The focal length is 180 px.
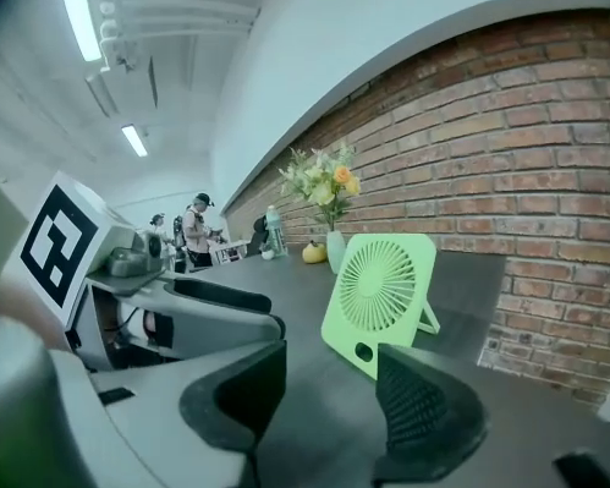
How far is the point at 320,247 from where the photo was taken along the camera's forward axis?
71.9 cm

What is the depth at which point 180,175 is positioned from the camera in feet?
13.004

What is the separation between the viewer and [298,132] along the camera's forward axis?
100.7cm

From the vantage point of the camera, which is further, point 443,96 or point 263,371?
point 443,96

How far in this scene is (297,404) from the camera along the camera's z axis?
0.157 metres

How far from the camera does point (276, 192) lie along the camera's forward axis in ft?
5.175

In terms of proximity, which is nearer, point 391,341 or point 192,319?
point 192,319

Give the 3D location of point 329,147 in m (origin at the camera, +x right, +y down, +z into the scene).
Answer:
(0.116, -0.504, 0.901)

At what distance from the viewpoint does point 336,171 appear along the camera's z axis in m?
0.387

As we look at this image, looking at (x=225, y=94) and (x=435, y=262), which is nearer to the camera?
(x=435, y=262)

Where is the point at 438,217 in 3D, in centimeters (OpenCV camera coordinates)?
(43.8, -9.6, 51.6)

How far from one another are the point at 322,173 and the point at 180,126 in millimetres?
4152

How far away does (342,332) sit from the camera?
219 mm

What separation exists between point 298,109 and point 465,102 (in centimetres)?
73.4

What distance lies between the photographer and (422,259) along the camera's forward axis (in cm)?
16.1

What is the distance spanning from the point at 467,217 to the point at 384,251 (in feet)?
1.520

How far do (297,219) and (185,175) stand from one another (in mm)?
4142

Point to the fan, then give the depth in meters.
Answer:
(379, 296), 0.190 meters
